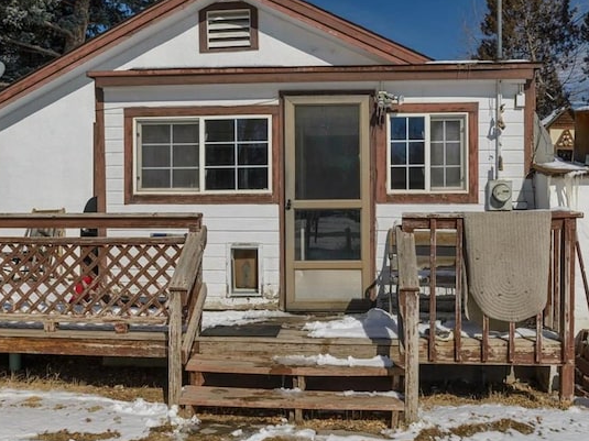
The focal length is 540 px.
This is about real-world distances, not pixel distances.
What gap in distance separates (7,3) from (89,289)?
11676 mm

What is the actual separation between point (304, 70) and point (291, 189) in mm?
1224

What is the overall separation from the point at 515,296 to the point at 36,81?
6.28 m

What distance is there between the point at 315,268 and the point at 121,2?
45.6 ft

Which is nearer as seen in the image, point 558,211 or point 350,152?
point 558,211

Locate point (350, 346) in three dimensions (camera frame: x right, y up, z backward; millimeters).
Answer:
(442, -995, -4232)

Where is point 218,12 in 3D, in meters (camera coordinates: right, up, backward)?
(-0.90, 2.47, -6.42)

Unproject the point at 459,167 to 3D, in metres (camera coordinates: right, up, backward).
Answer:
(1.74, 0.56, -5.64)

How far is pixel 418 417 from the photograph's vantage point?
12.5 ft

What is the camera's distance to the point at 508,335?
13.9 ft

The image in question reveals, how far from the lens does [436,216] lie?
4.07 m

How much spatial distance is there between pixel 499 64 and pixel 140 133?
3.84 m

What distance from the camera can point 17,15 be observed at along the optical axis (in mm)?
13302

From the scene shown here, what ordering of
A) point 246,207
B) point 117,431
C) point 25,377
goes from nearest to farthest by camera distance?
point 117,431 → point 25,377 → point 246,207

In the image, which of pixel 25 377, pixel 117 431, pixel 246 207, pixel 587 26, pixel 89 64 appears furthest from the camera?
pixel 587 26

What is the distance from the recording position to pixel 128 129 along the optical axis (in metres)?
5.91

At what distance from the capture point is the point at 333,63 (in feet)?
20.6

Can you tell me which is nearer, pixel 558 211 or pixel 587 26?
pixel 558 211

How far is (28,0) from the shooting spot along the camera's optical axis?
13.3 m

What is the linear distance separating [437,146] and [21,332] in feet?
14.0

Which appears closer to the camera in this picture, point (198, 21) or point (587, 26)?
point (198, 21)

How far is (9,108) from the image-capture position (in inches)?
283

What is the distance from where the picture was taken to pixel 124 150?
592 cm
